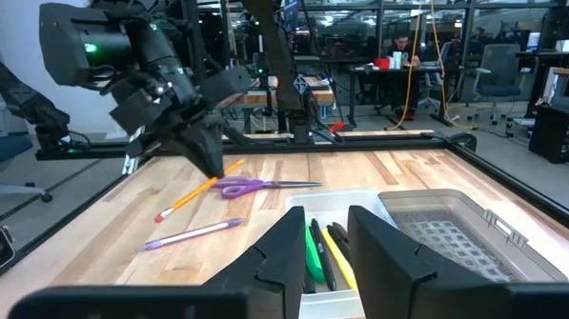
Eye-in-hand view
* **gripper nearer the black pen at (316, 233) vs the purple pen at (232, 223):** The black pen.
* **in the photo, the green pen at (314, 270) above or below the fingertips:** Below.
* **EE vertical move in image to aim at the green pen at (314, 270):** Down.
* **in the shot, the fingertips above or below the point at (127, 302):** Above.
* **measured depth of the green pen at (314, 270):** 34.5 cm.
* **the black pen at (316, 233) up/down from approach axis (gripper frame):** Down 16.4 cm.
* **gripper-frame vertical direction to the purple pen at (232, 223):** Down.
